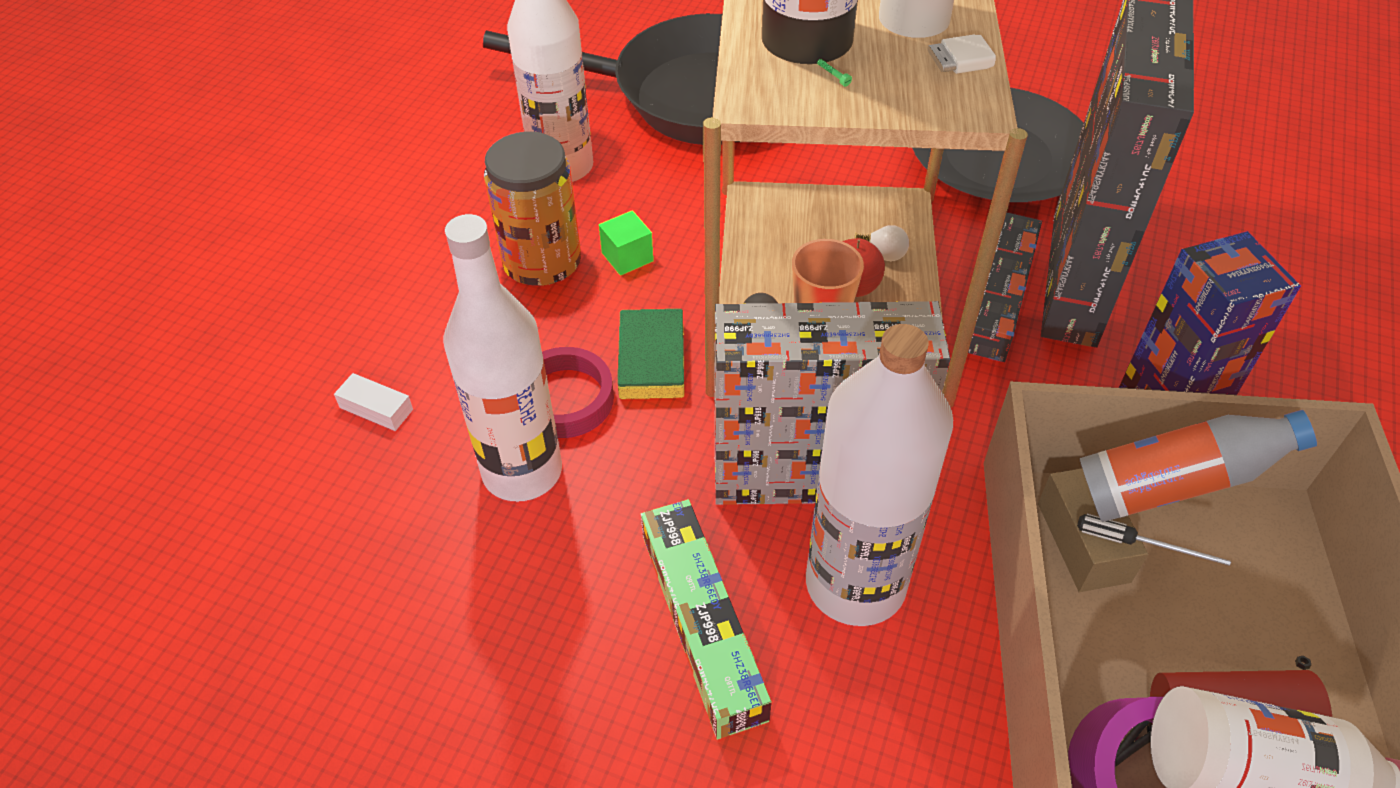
**Question:** From the camera's point of view, how much farther is the surface at 327,481 than the bottle at 499,372?
**Answer:** 15.6 centimetres.

**Question:** What's the range from the camera to the surface at 1172,770?
**Answer:** 72.3 centimetres.

**Question:** What depth would a depth sensor at the camera report for the plug at 962,54?
**Answer:** 87.0 centimetres.

**Question:** Please estimate how far the surface at 821,185 lies from the plug at 962,54.
**Answer:** 39.6 centimetres.

**Question:** Depth estimate for the box at 705,620, please.
**Answer:** 88.5 centimetres.

**Question:** If you measured straight from the surface at 1059,105 to the bottle at 499,372 with a ruler, what would you get?
**Answer:** 83.0 centimetres.

